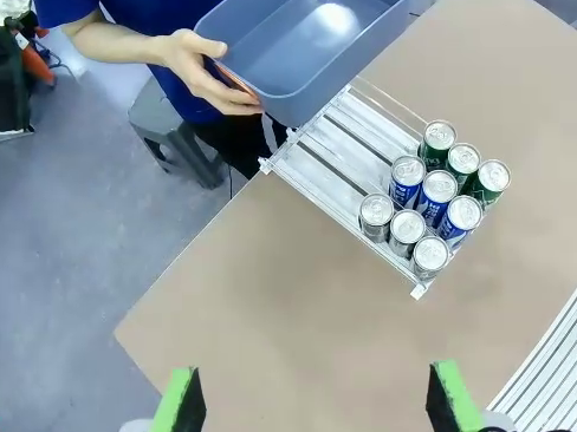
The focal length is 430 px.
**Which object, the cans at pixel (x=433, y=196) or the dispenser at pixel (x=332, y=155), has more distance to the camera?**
the dispenser

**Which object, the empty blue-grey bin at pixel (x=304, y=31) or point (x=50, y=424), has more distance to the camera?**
point (x=50, y=424)

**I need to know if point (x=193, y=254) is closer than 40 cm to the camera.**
no

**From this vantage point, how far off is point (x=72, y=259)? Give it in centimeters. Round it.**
approx. 183 cm

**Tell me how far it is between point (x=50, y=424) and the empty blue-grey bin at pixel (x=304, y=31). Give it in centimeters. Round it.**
approx. 197 cm

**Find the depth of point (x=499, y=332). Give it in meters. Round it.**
approx. 0.64 m

